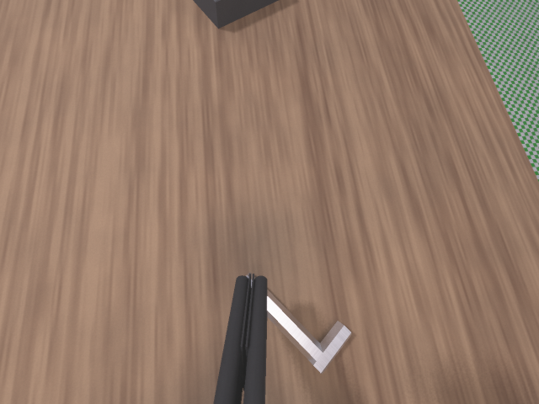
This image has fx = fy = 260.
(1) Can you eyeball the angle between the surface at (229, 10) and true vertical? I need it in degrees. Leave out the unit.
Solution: 0
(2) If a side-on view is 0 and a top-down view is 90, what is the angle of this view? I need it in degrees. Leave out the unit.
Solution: 72
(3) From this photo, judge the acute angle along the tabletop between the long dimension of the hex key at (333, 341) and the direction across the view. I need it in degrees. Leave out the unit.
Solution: 44
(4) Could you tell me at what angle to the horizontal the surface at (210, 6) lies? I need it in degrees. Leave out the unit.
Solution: 90
